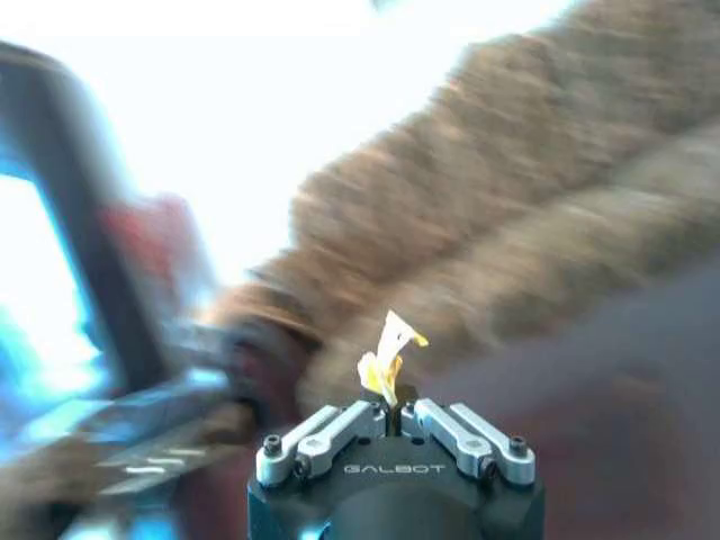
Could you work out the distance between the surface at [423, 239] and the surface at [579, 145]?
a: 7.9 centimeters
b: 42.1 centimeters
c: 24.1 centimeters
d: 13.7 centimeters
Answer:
b: 42.1 centimeters
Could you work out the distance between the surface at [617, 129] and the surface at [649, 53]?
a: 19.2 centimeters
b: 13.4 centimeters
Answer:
b: 13.4 centimeters
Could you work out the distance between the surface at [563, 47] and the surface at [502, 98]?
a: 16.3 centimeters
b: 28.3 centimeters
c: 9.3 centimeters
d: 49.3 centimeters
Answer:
a: 16.3 centimeters
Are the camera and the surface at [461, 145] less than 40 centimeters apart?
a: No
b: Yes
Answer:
a: No
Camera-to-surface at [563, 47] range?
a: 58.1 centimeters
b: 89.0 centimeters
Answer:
b: 89.0 centimeters
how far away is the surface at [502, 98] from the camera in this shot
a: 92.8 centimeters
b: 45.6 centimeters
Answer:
a: 92.8 centimeters
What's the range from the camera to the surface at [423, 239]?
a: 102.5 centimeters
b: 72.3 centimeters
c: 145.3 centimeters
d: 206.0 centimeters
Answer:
a: 102.5 centimeters
